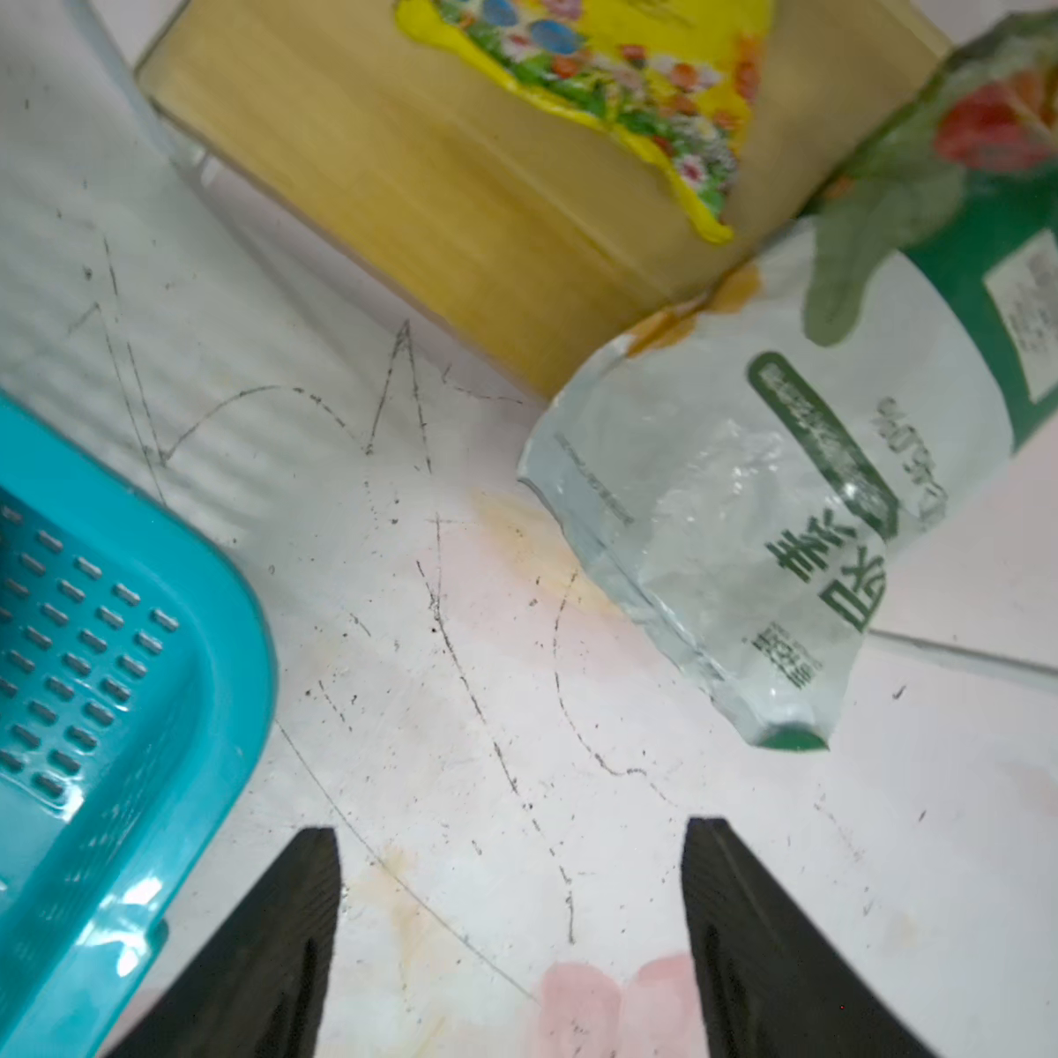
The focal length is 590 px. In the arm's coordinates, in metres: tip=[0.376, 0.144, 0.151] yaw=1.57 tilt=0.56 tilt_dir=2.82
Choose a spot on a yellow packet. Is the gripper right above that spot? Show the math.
Yellow packet: pixel (647, 71)
Spot straight below the gripper: (442, 683)
Error right in the picture ≈ 0.051 m
Error up in the picture ≈ 0.176 m
Picture right, in the arm's axes = (cos(yaw), sin(yaw)) = (cos(1.57), sin(1.57)) = (0.001, 1.000)
Picture up, in the arm's axes = (-sin(yaw), cos(yaw)) = (-1.000, 0.001)
Move = error right × picture right + error up × picture up = 0.051 × (0.001, 1.000) + 0.176 × (-1.000, 0.001) = (-0.176, 0.051) m
New position = tip + move = (0.376, 0.144) + (-0.176, 0.051) = (0.200, 0.195) m
Length of the move = √((-0.176)² + 0.051²) = 0.183 m
Lined up (within 0.02 m)? 0.183 ≥ 0.02, so no
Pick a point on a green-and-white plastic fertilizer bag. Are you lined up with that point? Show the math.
Green-and-white plastic fertilizer bag: pixel (782, 428)
Spot straight below the gripper: (442, 683)
Error right in the picture ≈ 0.090 m
Error up in the picture ≈ 0.079 m
Picture right, in the arm's axes = (cos(yaw), sin(yaw)) = (cos(1.57), sin(1.57)) = (0.001, 1.000)
Picture up, in the arm's axes = (-sin(yaw), cos(yaw)) = (-1.000, 0.001)
Move = error right × picture right + error up × picture up = 0.090 × (0.001, 1.000) + 0.079 × (-1.000, 0.001) = (-0.079, 0.090) m
New position = tip + move = (0.376, 0.144) + (-0.079, 0.090) = (0.297, 0.234) m
Length of the move = √((-0.079)² + 0.090²) = 0.120 m
Lined up (within 0.02 m)? 0.120 ≥ 0.02, so no
